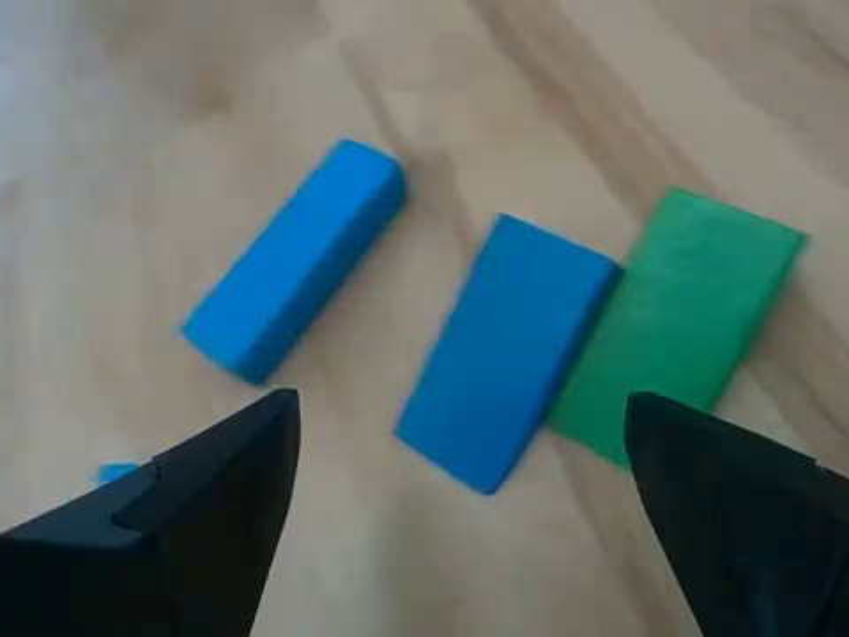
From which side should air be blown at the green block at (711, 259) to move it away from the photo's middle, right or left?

left

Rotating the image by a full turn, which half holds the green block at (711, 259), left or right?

right

